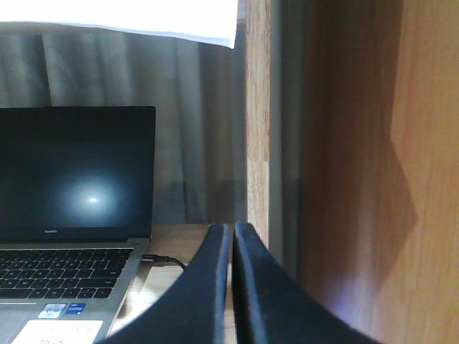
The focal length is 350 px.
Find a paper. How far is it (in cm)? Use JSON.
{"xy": [37, 331], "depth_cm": 35.9}
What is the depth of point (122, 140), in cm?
57.2
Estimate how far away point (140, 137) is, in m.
0.584
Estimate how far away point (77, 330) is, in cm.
36.1
